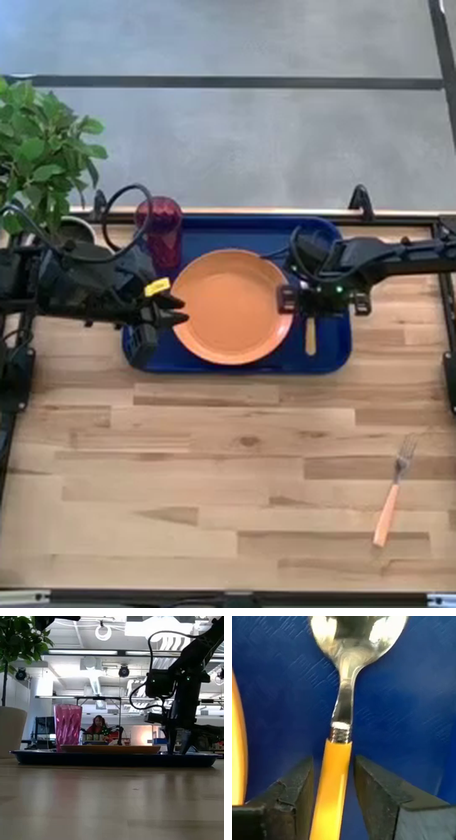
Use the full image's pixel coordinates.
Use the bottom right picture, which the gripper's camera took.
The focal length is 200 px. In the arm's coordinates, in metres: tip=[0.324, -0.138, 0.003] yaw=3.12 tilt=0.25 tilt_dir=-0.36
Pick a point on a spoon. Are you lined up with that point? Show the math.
Spoon: pixel (347, 691)
Going straight down, the gripper lands at: (334, 763)
Offset right in the image ~ 0.004 m
Offset up in the image ~ 0.039 m
Image right, in the arm's axes = (cos(yaw), sin(yaw)) = (cos(3.12), sin(3.12)) = (-1.000, 0.022)
Image up, in the arm's axes = (-sin(yaw), cos(yaw)) = (-0.022, -1.000)
Move = offset right * image right + offset up * image up = 0.004 * (-1.000, 0.022) + 0.039 * (-0.022, -1.000) = (-0.005, -0.039) m
New position = tip + move = (0.324, -0.138) + (-0.005, -0.039) = (0.319, -0.177) m
Length of the move = sqrt((-0.005)**2 + (-0.039)**2) = 0.039 m
Lined up (within 0.02 m)? 0.039 >= 0.02, so no
